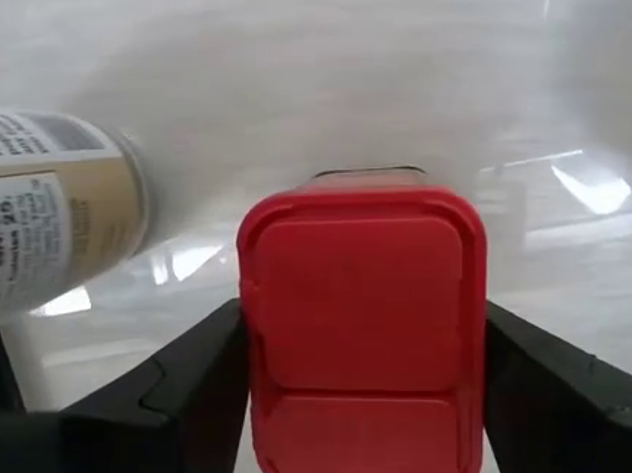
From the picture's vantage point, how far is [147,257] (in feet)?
0.60

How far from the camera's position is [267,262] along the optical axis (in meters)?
0.09

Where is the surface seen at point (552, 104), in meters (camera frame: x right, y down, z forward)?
(0.077, -0.043, 0.155)

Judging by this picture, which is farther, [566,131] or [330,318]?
[566,131]

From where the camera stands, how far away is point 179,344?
0.262ft

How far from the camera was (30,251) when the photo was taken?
109mm

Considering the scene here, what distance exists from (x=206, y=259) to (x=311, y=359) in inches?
3.99

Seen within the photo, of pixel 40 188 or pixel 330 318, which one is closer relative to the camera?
pixel 330 318

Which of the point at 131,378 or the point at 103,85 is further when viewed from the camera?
the point at 103,85

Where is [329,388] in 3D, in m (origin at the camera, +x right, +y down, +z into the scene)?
(0.003, 0.029, 0.090)

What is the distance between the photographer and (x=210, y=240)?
0.18 metres

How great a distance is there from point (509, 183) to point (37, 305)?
148 millimetres

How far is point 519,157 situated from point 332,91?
0.07 metres

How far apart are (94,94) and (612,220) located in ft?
0.61

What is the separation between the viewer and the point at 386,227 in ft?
0.27

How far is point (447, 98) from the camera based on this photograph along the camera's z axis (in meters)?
0.16

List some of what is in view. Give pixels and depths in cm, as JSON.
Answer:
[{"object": "red boxy plastic-lidded tin", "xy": [362, 358], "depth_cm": 8.8}]

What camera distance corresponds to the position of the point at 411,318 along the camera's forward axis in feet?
0.28
